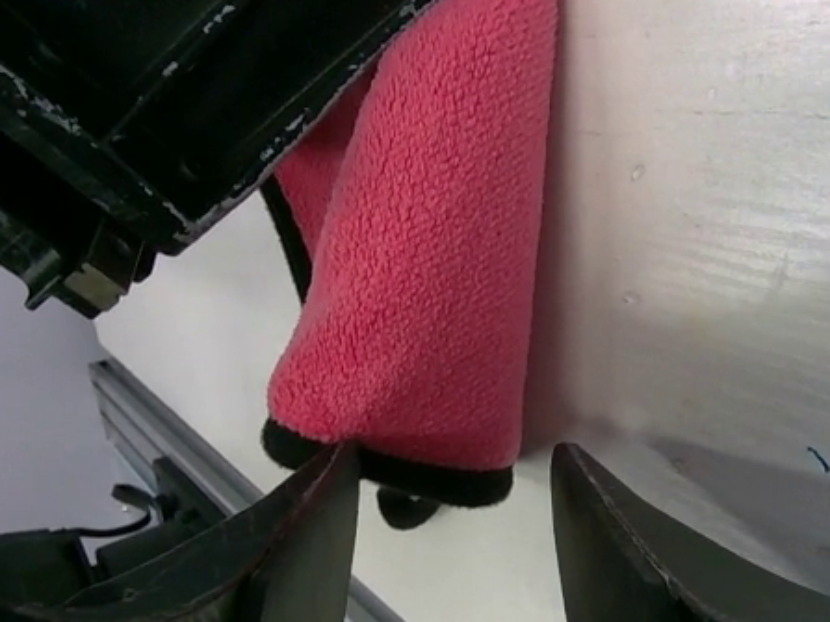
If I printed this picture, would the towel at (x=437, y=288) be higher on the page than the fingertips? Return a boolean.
True
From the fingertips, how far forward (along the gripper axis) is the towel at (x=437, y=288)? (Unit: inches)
0.9 inches
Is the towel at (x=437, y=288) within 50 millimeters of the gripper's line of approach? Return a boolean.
True
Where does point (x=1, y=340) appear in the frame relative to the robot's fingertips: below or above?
Above
